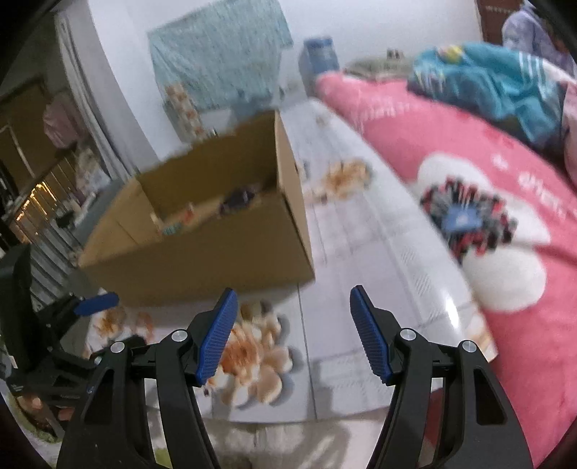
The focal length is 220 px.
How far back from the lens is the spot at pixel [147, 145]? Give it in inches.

Maybe 56.5 inches.

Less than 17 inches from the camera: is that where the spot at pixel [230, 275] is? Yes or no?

Yes

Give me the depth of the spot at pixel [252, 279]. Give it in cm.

Looks like 20.1 centimeters.

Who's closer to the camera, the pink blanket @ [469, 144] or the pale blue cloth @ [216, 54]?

The pink blanket, it seems.

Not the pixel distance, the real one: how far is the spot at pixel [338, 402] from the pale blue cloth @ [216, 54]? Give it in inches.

I'd say 89.2 inches.

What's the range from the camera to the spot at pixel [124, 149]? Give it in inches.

I'd estimate 53.8 inches.

